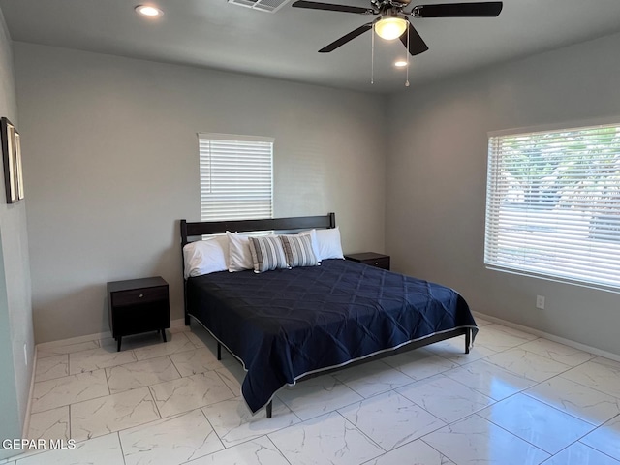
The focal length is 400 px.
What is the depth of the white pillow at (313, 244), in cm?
468.8
